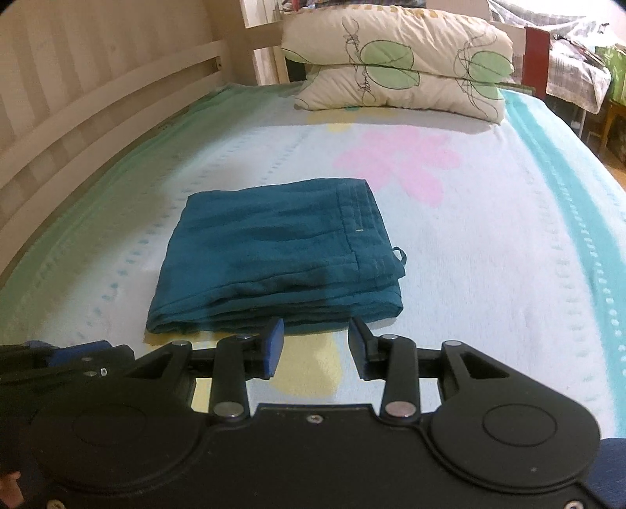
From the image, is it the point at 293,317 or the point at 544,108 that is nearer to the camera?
the point at 293,317

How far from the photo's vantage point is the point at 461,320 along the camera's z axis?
0.28 metres

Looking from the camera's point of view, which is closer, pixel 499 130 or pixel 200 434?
pixel 200 434

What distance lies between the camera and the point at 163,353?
0.263 ft

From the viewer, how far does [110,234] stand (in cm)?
46.8

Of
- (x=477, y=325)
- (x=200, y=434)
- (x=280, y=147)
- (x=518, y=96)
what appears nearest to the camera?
(x=200, y=434)

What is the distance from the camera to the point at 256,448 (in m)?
0.05

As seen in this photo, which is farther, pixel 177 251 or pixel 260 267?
pixel 177 251

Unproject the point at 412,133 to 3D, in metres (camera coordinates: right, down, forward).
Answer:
(0.197, -0.271, 0.549)

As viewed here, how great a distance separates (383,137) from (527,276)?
0.40 m

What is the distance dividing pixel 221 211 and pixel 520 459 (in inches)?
16.48

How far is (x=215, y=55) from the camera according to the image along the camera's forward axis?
0.89m

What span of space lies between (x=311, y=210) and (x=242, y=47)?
1.06 m

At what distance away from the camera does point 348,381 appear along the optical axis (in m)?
0.26

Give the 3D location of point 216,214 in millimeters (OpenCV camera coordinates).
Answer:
(-146, -68, 393)

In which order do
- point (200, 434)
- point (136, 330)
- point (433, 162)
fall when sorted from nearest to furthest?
point (200, 434) < point (136, 330) < point (433, 162)

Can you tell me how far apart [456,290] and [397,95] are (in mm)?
528

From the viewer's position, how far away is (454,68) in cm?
49.6

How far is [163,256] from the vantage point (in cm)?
40.5

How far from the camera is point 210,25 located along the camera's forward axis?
85.6cm

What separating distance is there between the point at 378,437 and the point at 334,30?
0.74 m

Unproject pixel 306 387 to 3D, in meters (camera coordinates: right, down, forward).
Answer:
(-0.012, 0.121, 0.264)

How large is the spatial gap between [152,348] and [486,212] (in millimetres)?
490
